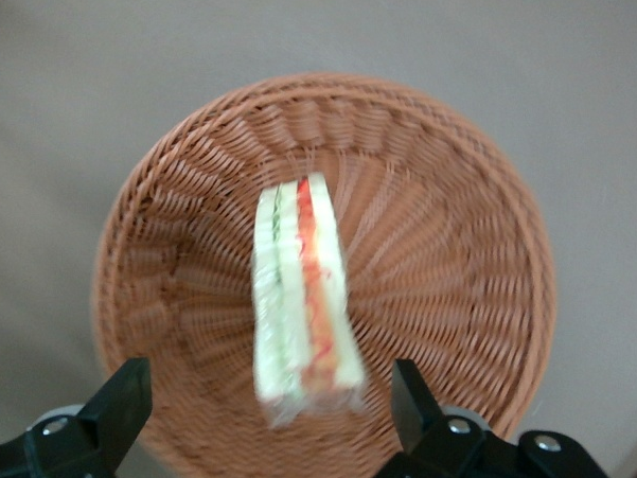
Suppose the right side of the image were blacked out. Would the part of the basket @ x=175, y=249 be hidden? no
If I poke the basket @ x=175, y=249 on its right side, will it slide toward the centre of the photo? no
